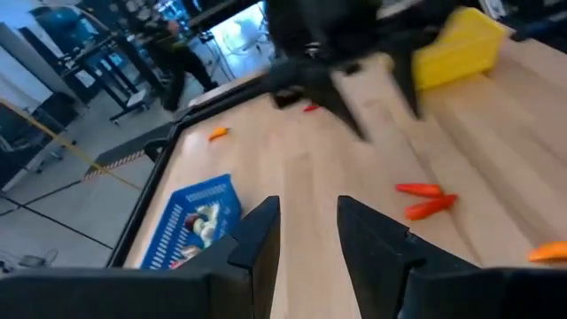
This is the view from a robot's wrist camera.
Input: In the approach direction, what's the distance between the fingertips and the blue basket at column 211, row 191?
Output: Approximately 30.7 cm.
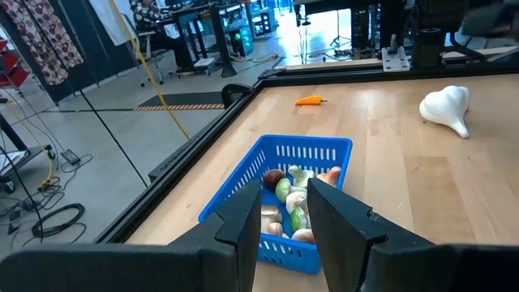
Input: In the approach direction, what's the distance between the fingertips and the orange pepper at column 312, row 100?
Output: Approximately 43.2 cm.
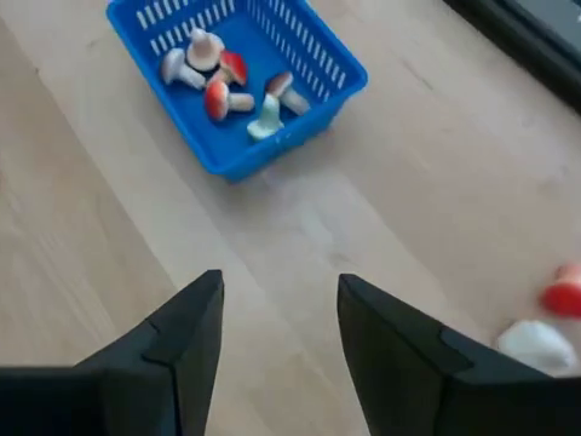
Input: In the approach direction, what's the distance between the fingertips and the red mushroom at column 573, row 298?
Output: Approximately 10.0 cm.
